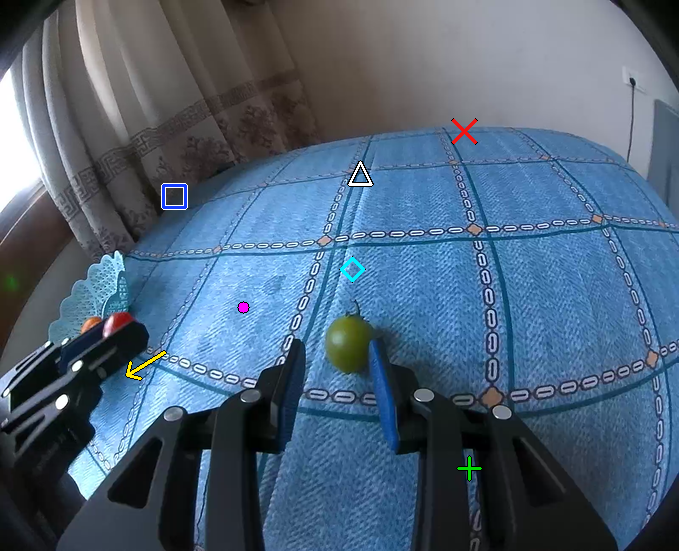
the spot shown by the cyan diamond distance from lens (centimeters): 19.2
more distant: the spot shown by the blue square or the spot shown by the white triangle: spot shown by the blue square
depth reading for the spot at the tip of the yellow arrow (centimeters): 17.8
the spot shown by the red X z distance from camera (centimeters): 32.7
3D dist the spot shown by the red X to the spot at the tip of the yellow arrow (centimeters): 53.8
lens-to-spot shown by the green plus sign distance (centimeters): 8.5
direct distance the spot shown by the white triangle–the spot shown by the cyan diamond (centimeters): 15.4
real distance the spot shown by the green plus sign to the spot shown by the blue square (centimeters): 57.9
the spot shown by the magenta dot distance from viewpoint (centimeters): 19.7
